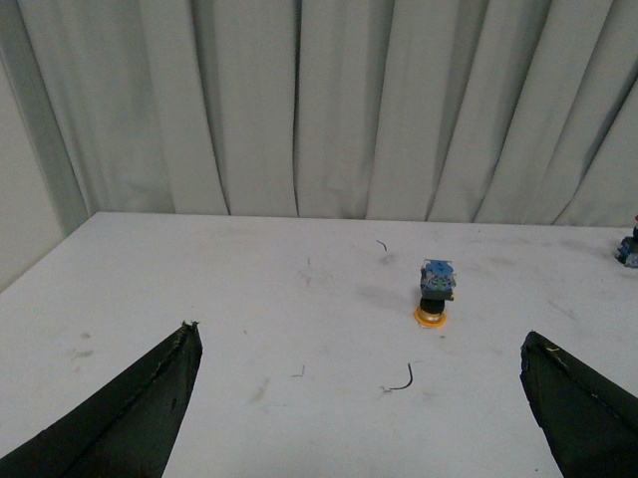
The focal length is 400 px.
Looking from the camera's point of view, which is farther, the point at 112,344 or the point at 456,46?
the point at 456,46

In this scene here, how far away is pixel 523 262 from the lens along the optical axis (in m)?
0.61

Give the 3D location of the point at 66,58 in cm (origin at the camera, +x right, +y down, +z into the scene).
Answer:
(-35.8, -26.4, 55.6)

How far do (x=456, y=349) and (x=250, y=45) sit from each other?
1.556 ft

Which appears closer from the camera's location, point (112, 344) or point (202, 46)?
point (112, 344)

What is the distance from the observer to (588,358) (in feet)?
1.47

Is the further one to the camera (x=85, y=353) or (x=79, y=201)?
(x=79, y=201)

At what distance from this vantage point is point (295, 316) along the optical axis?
1.635ft

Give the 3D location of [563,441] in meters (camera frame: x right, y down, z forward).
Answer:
(0.052, 0.042, 0.084)

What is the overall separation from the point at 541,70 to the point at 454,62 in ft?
0.39

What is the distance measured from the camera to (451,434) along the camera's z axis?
0.36 meters

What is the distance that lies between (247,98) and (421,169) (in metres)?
0.29

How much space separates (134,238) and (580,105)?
715 mm

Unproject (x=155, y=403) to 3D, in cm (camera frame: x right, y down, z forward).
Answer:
(-3.3, 3.2, 7.8)

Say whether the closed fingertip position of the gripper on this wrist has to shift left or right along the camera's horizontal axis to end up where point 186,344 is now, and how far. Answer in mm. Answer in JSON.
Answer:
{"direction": "left", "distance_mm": 40}

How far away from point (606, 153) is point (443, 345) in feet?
1.41

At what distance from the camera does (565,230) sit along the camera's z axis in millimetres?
703

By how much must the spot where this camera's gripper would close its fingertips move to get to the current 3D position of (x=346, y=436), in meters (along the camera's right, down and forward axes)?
(0.016, 0.153, 0.257)

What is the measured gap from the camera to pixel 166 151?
63.2 centimetres

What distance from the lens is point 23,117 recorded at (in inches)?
21.45

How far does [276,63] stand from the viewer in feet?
1.82

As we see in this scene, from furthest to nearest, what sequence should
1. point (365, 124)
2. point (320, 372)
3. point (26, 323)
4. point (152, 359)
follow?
point (365, 124), point (26, 323), point (320, 372), point (152, 359)

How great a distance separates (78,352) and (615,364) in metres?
0.60

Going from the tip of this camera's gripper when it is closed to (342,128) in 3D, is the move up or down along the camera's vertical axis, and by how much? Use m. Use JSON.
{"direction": "up", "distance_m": 0.200}

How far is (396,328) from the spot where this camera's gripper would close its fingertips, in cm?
40.0

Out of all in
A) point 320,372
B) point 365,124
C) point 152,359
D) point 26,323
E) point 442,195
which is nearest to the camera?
point 152,359

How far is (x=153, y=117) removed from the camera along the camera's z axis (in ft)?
2.01
